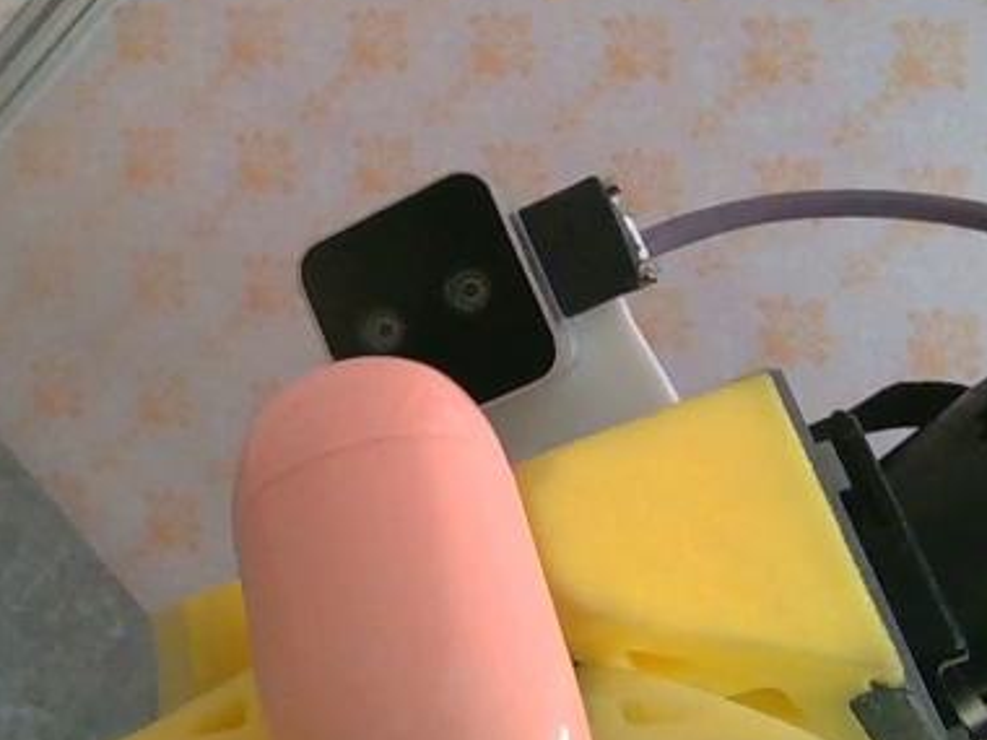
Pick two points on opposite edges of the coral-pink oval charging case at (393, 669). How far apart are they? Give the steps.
Physical size: about 2.0 cm
Endpoints: (262, 694), (563, 637)
Size in the image = sqrt((563 - 262)^2 + (694 - 637)^2) = 306 px
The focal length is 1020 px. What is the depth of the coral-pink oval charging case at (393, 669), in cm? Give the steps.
Distance from the camera = focal length * physical size / size in the image = 1020 * 2.0 / 306 = 6.7 cm
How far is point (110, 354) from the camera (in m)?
0.79
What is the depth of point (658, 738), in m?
0.07
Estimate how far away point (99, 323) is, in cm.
79.4
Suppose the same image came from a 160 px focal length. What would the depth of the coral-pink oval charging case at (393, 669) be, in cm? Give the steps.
Distance from the camera = focal length * physical size / size in the image = 160 * 2.0 / 306 = 1.0 cm
